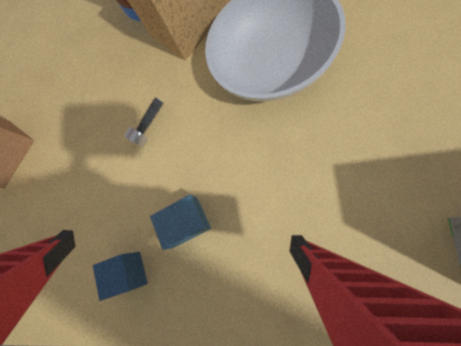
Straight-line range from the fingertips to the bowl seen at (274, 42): seven inches.
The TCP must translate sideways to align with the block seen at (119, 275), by two inches to the left.
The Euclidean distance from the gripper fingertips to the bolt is five inches.
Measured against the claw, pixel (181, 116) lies left.
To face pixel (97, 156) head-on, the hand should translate four inches to the left and zero inches up.
